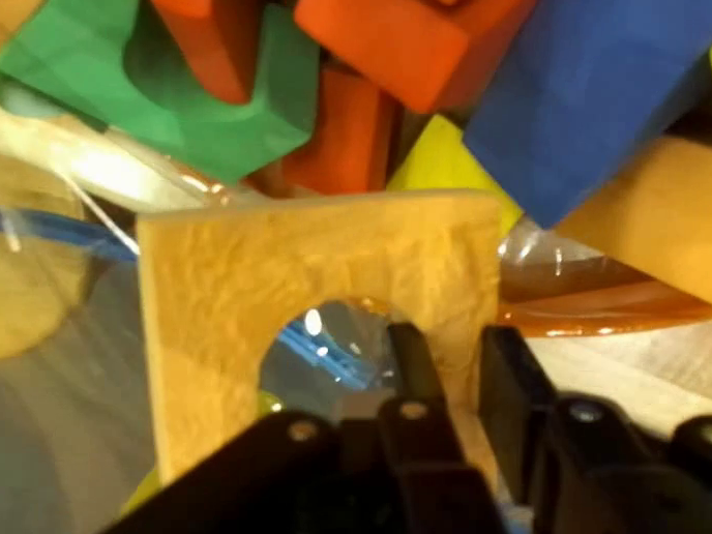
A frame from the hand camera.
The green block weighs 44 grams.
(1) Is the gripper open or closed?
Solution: Open
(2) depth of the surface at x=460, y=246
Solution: Roughly 168 mm.
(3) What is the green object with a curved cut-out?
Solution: It is a green toy block with a curved notch.
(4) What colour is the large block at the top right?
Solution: Blue
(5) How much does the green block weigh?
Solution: 44 grams
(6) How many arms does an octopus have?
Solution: An octopus has eight arms.
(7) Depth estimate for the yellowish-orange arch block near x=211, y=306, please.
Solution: Roughly 158 mm.
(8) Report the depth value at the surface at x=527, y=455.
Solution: Roughly 135 mm.
